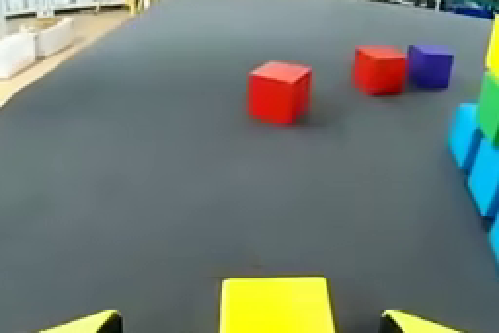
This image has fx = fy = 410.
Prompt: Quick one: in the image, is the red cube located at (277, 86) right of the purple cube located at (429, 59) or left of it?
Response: Left

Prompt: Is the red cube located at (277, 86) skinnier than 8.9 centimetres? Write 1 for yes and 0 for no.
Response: 1

